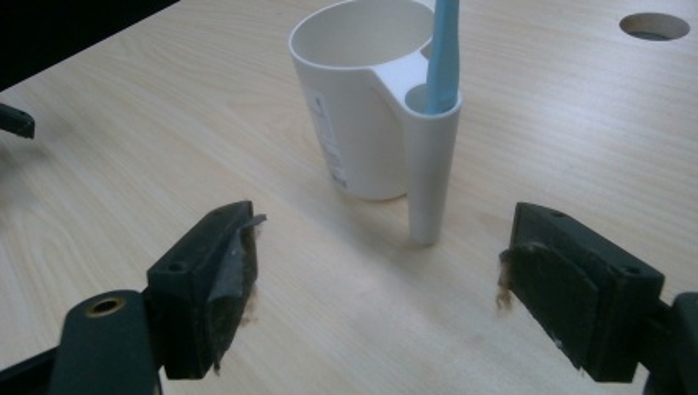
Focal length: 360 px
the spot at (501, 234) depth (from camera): 0.203 m.
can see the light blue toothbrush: Y.
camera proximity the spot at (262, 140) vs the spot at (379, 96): The spot at (379, 96).
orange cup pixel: Not in view.
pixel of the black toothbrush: No black toothbrush in this image.
